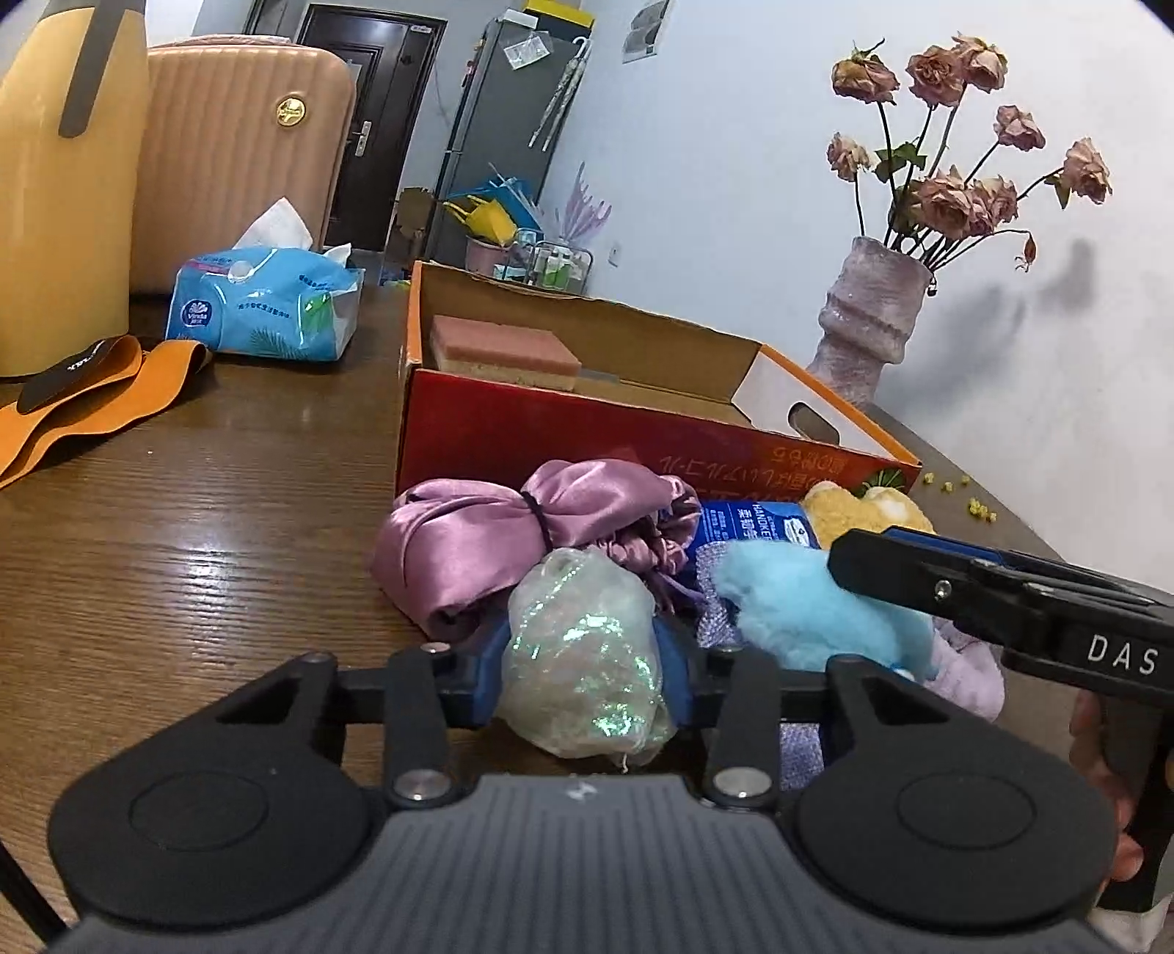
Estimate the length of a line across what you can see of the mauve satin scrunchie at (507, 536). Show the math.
Actual size ≈ 11.8 cm
Opposite edges: (377, 580), (688, 484)
Size in the image = √((688 - 377)² + (580 - 484)²) = 325 px
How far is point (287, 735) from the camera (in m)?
0.065
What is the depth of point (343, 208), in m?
3.814
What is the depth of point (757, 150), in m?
1.182
